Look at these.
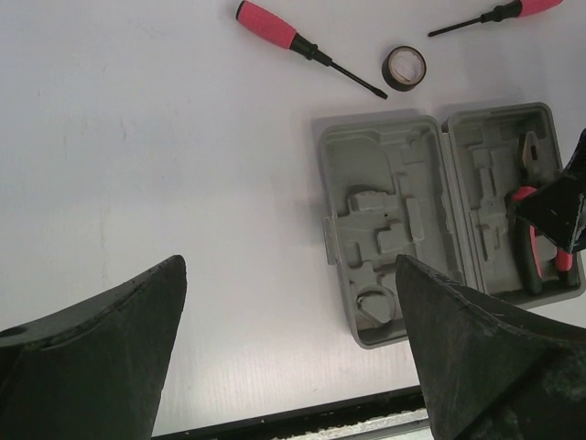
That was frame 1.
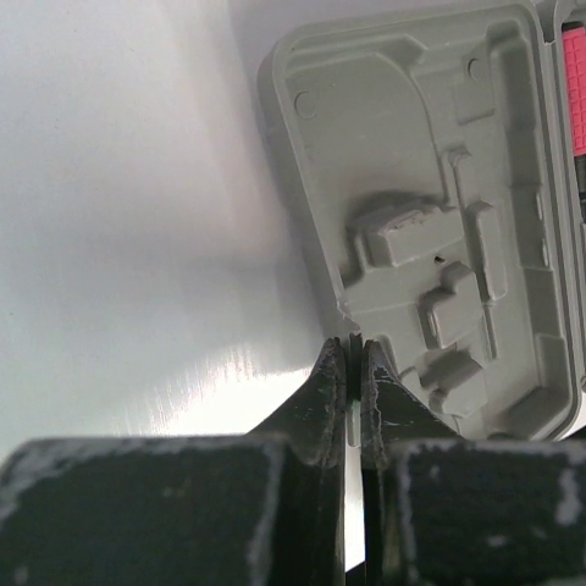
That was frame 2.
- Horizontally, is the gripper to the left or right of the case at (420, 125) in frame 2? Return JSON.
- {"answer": "left"}
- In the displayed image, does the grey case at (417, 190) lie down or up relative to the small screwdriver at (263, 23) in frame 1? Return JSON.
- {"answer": "down"}
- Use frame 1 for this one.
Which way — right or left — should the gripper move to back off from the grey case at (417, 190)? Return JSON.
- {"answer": "left"}
